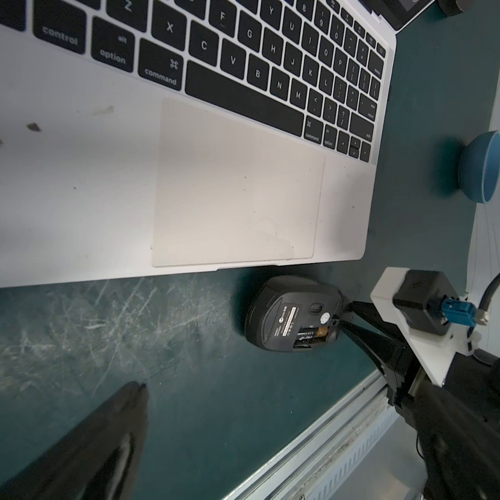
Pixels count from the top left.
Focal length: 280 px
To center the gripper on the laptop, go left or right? left
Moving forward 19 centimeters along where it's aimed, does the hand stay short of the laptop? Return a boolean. False
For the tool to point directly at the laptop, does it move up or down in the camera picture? up
